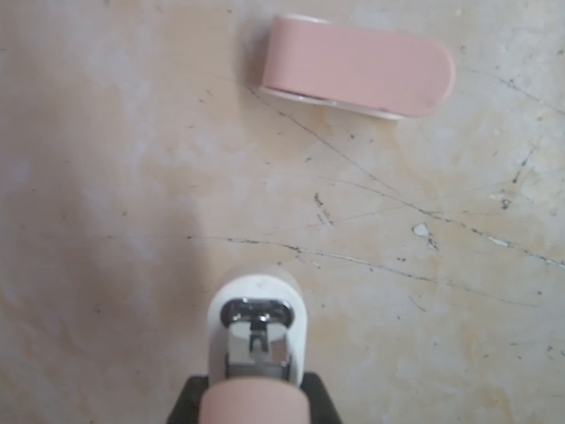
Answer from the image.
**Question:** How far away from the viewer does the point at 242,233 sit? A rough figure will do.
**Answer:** Its depth is about 180 millimetres.

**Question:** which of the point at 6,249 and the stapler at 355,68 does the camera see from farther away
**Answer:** The point at 6,249 is further.

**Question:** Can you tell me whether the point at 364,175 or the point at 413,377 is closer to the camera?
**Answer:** Looks like the point at 364,175.

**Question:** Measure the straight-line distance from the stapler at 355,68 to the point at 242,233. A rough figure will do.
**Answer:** I get 93 millimetres.

